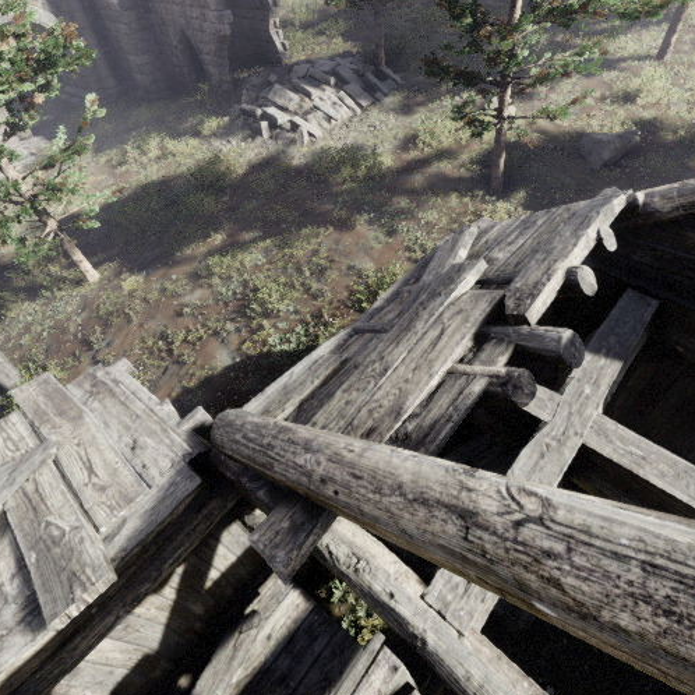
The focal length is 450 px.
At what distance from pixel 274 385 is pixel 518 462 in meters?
2.59

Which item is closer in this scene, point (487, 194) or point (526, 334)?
point (526, 334)

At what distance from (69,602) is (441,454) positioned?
20.5 feet

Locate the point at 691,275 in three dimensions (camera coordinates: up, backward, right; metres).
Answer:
(0.85, -4.95, 4.03)

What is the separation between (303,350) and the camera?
10267 mm

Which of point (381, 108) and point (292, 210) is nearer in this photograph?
point (292, 210)

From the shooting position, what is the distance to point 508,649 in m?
6.72

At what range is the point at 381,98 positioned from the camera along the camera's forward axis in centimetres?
1633

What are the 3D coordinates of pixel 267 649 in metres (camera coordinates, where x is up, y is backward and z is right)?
(-3.84, -6.02, -1.00)

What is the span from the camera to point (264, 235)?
42.9ft

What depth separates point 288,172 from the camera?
1469cm

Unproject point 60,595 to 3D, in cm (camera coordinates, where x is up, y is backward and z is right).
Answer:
(-183, -358, -213)

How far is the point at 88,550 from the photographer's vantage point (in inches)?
151

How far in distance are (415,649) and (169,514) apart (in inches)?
91.5

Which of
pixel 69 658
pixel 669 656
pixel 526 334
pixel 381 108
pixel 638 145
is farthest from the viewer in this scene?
pixel 381 108

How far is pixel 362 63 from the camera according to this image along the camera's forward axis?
57.8ft

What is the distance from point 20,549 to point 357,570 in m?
2.90

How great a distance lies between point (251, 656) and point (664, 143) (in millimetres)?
16579

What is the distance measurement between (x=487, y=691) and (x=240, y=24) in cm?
2532

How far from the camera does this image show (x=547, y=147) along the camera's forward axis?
43.5 feet

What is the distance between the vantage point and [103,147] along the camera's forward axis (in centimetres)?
1945

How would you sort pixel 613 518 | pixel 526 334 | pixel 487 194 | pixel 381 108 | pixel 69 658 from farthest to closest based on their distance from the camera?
pixel 381 108, pixel 487 194, pixel 69 658, pixel 526 334, pixel 613 518

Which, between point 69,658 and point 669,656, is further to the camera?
point 69,658
